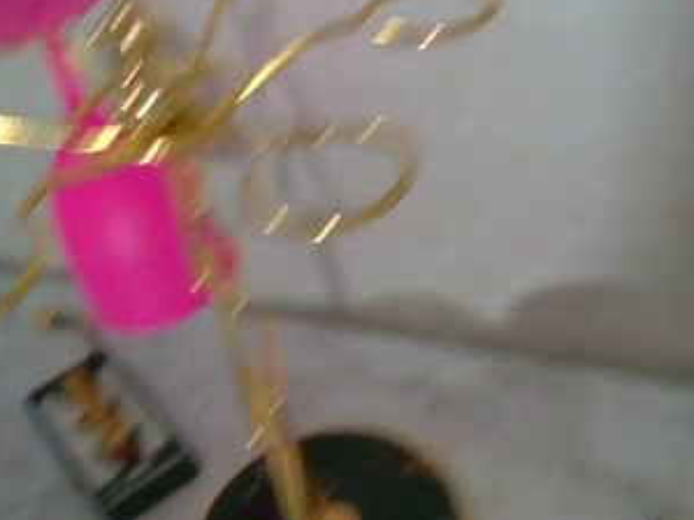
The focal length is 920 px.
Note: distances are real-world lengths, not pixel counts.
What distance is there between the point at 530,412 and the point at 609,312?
3.09 inches

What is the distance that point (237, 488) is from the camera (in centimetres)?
54.1

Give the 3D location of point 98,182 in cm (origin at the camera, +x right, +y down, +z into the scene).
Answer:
(-11.7, -3.7, 43.4)

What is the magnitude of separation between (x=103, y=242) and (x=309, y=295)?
239 millimetres

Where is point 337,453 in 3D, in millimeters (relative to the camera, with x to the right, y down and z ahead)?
(-5, 116, 544)

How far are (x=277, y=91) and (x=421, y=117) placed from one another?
92mm

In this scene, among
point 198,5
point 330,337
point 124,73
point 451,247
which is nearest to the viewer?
point 124,73

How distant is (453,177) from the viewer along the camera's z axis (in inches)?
21.24

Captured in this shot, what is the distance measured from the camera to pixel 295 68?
1.745 ft

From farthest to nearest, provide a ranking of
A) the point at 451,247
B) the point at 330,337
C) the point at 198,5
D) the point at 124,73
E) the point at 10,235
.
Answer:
the point at 10,235
the point at 330,337
the point at 451,247
the point at 198,5
the point at 124,73

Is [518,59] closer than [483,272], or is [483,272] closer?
[518,59]

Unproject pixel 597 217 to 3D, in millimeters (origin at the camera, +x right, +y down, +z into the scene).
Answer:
(142, -24, 514)

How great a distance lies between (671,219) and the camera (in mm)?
494

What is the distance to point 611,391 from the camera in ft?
1.853

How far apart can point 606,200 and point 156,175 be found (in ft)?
0.799

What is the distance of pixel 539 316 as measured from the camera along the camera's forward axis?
23.12 inches

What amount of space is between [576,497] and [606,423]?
56mm

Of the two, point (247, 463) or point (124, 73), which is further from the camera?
point (247, 463)

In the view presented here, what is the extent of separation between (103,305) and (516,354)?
0.281 metres

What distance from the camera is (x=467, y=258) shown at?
1.901 feet

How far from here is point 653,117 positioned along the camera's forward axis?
1.504ft

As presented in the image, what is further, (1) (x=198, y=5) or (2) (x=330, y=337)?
(2) (x=330, y=337)

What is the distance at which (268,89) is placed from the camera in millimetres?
551
